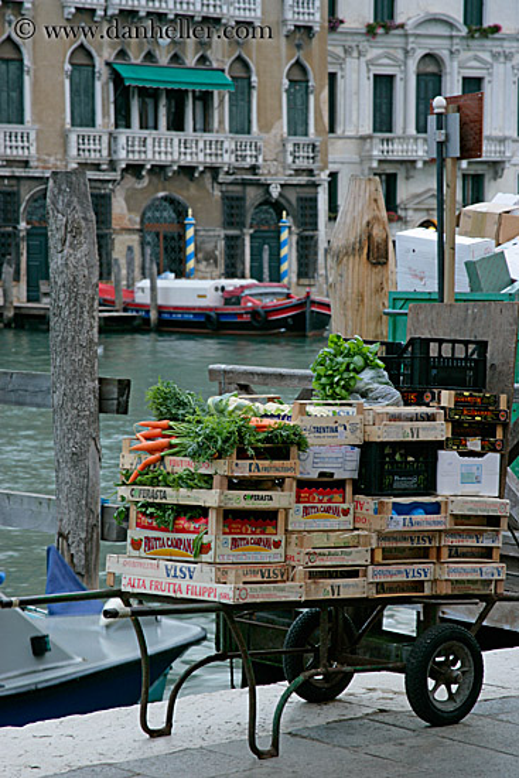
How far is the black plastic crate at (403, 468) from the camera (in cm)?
815.4
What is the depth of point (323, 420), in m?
7.99
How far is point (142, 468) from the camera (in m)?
7.88
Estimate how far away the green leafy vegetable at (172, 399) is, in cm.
843.2
